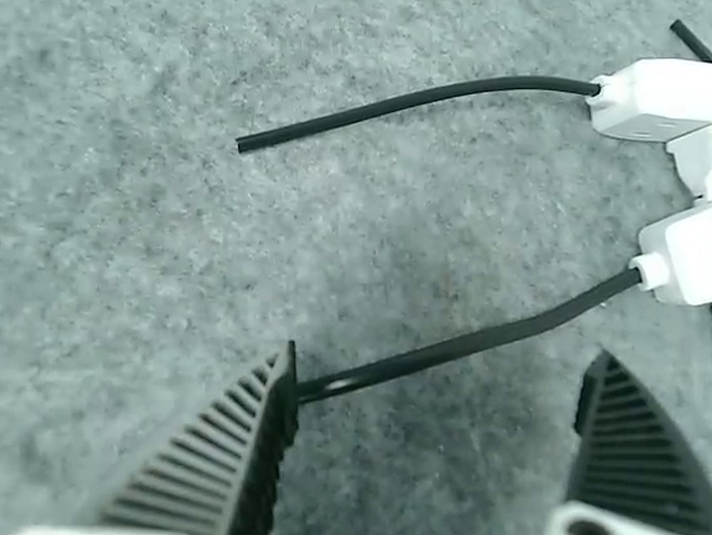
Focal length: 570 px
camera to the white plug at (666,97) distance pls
7.6 in.
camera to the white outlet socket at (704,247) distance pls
7.1 in.
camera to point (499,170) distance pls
7.6 in.
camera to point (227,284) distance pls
6.0 in.
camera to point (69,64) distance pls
6.2 in.
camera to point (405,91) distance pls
7.5 in.
